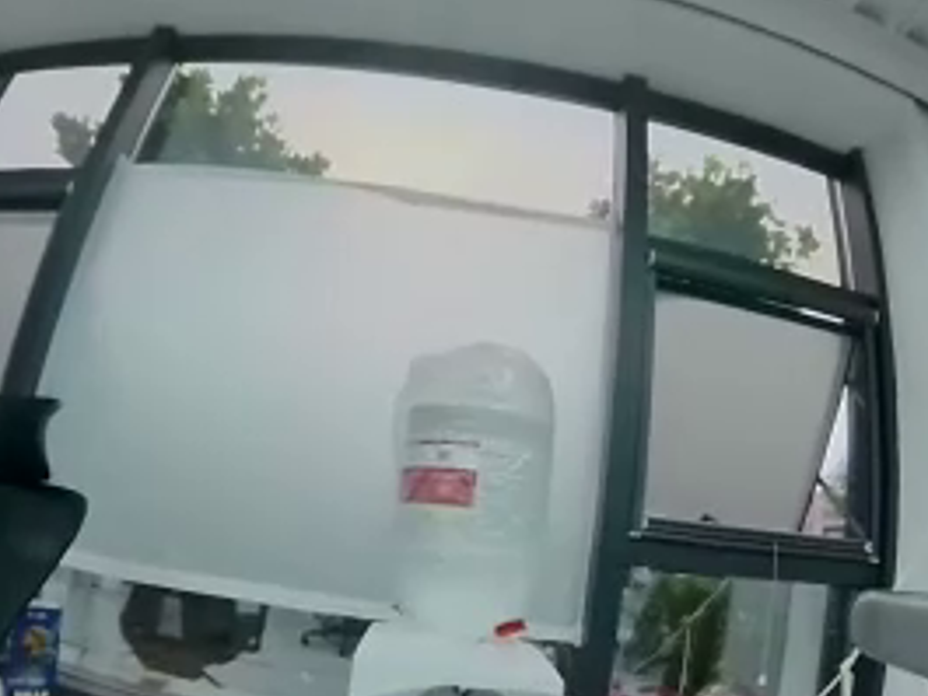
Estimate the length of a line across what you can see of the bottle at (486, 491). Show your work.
Actual size ≈ 23.0 cm
Edges: (400, 491), (548, 491)
Size in pixels = 548 - 400 = 148 px
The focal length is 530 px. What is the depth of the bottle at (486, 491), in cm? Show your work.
Depth = focal length * actual size / size in pixels = 530 * 23.0 / 148 = 82.4 cm
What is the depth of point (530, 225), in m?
1.532
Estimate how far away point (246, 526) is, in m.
1.332
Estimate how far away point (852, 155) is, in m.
1.655
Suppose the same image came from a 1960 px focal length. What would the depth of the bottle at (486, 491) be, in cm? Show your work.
Depth = focal length * actual size / size in pixels = 1960 * 23.0 / 148 = 304.6 cm
